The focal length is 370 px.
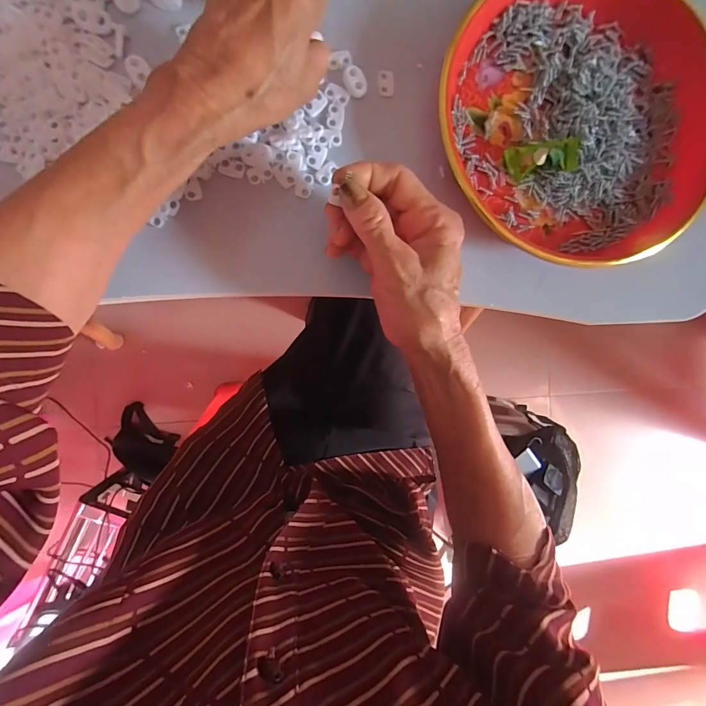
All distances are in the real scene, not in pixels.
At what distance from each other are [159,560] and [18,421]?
0.408ft

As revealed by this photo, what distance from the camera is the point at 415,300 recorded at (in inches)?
8.51

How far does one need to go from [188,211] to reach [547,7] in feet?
1.022

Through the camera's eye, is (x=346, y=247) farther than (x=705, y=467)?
No

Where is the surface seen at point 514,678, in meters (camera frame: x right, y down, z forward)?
(0.098, 0.196, 0.223)

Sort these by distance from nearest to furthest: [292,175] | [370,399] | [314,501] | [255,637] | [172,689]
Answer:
[172,689], [255,637], [292,175], [314,501], [370,399]

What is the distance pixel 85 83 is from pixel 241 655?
0.361m

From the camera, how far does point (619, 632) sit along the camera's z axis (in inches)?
55.76

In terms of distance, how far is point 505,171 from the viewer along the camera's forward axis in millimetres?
284

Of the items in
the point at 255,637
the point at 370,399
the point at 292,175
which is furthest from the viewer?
the point at 370,399

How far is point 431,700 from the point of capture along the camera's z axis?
20.9cm

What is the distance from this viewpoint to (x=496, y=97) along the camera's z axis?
0.284 m

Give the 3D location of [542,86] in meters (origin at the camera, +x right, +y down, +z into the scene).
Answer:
(0.146, -0.204, 0.284)

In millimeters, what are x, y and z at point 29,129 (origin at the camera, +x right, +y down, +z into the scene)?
(-213, -147, 243)

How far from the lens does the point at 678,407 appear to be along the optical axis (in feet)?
4.241

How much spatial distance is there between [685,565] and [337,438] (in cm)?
159.7

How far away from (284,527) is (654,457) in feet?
5.389

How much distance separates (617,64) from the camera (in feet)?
0.947

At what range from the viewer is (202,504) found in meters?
0.358

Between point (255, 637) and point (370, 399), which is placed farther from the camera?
point (370, 399)

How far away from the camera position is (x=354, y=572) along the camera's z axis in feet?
1.034

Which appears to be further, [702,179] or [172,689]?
[702,179]

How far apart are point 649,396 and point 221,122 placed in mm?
1623
